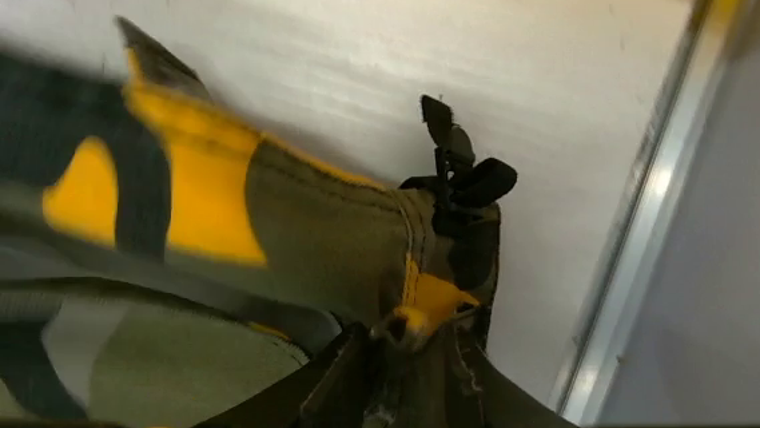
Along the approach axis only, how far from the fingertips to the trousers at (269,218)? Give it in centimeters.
2.8 centimeters
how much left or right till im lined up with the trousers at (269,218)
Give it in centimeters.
4.0 centimeters to the left
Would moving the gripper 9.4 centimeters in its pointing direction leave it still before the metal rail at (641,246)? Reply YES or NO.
NO
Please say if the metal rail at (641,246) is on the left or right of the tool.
right
